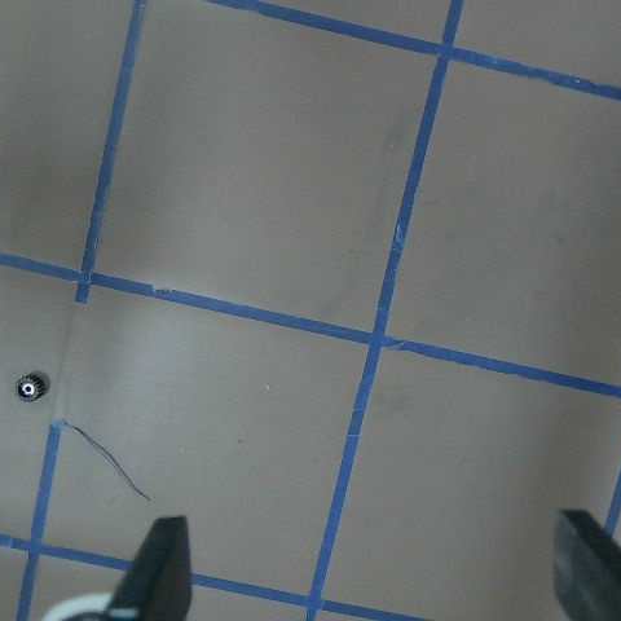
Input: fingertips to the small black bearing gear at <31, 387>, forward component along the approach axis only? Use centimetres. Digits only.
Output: 33.6
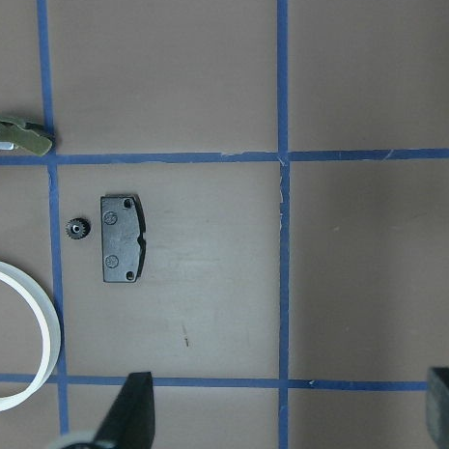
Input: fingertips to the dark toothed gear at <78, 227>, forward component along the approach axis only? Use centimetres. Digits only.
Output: 30.5
